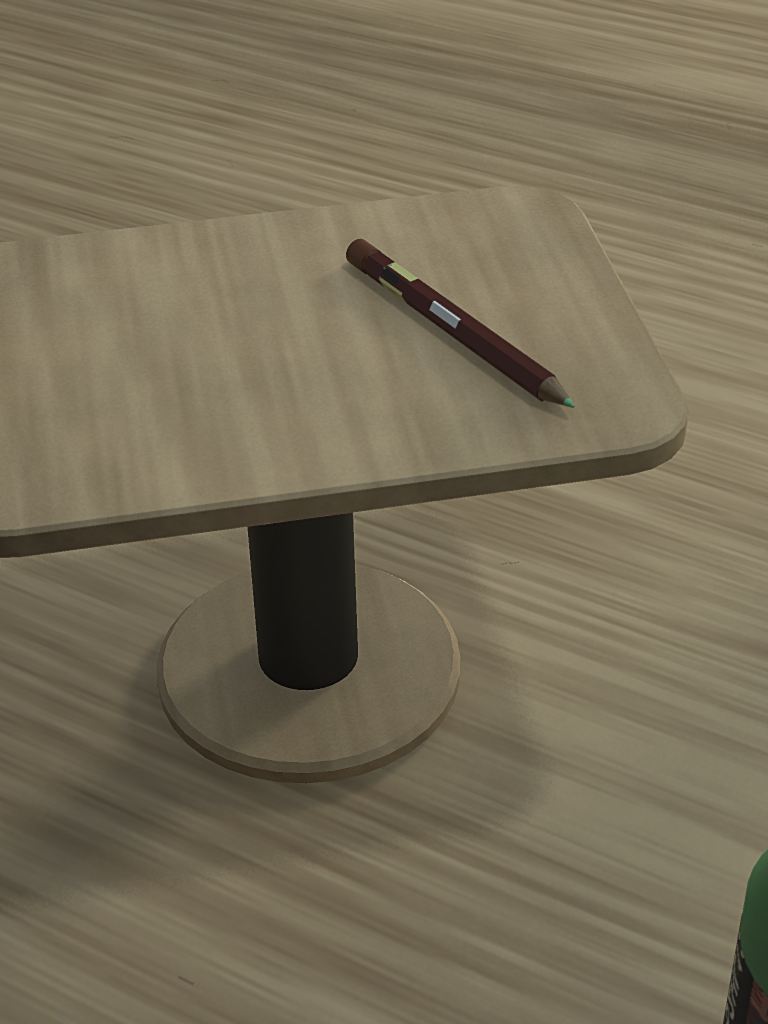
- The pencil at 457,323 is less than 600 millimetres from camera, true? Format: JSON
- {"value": true}
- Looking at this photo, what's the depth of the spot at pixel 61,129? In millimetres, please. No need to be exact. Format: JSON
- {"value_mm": 784}
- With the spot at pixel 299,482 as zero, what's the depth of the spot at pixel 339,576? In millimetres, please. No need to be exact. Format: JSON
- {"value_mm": 82}
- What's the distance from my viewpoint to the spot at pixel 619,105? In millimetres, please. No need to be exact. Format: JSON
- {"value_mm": 792}
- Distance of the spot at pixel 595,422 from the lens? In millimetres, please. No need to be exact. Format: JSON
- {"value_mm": 418}
